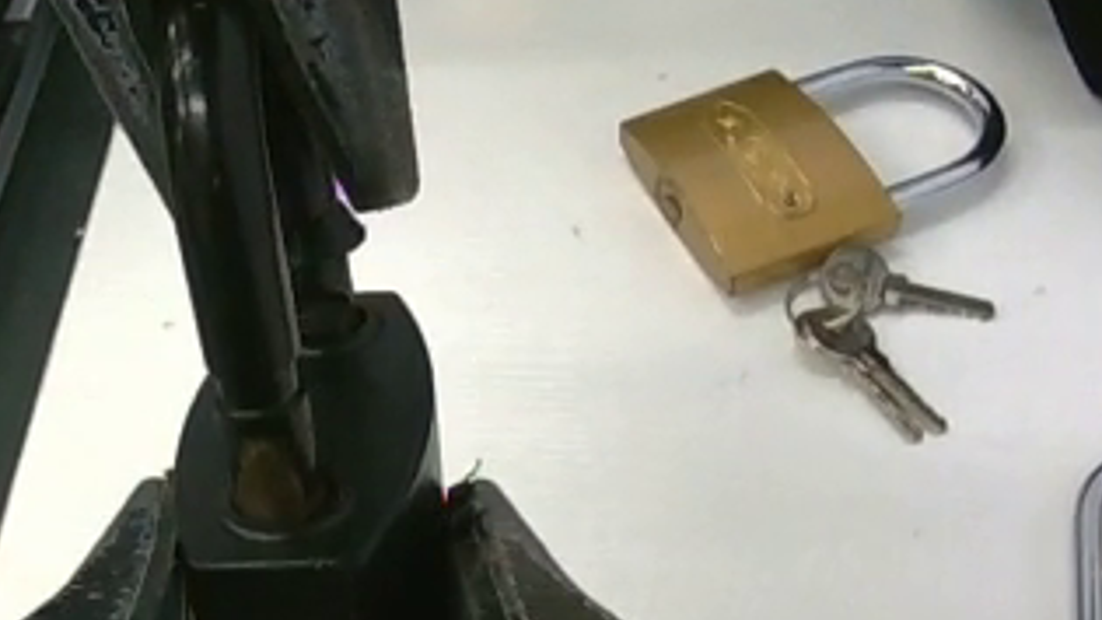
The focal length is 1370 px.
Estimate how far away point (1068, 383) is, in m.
0.334
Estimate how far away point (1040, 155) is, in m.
0.380
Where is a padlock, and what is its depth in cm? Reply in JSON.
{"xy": [750, 169], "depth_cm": 37.1}
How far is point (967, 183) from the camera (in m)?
0.378
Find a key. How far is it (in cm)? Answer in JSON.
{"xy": [858, 278], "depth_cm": 35.6}
